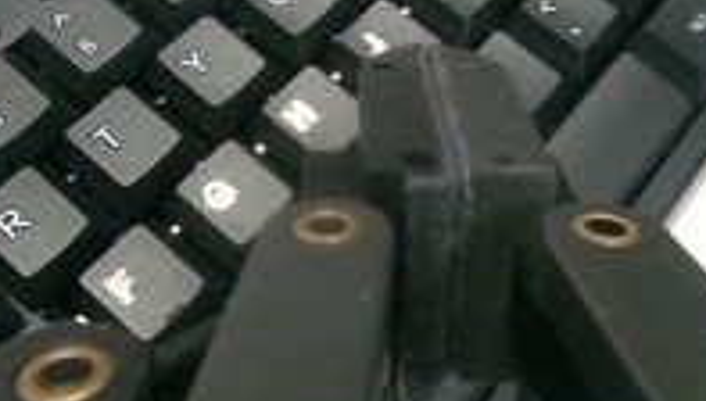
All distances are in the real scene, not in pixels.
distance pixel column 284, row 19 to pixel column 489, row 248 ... 0.063 m
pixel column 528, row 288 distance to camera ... 0.082 m
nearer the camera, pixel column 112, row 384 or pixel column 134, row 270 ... pixel column 112, row 384
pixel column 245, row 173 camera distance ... 0.120 m
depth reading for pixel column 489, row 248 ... 0.086 m
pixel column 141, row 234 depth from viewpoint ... 0.115 m
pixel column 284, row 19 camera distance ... 0.131 m
